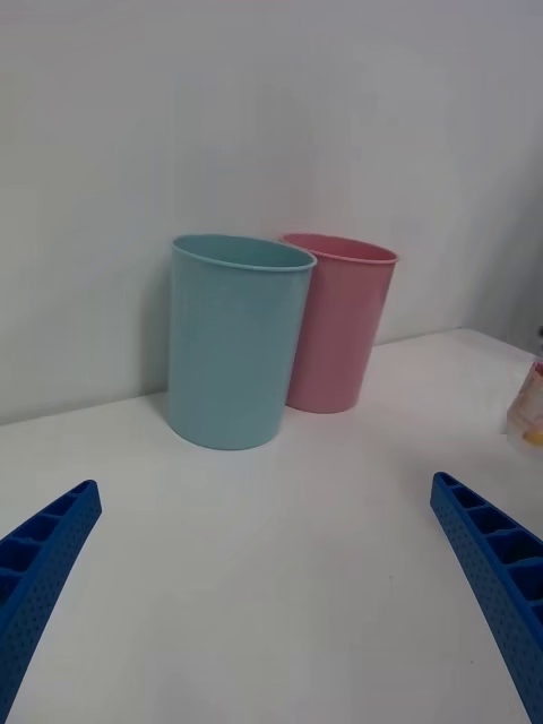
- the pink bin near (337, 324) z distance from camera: 56.4 cm
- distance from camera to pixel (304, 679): 29.1 cm
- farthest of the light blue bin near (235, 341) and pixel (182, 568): the light blue bin near (235, 341)
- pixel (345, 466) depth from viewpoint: 51.5 cm
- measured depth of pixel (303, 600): 34.5 cm
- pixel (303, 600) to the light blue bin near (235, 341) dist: 24.4 cm
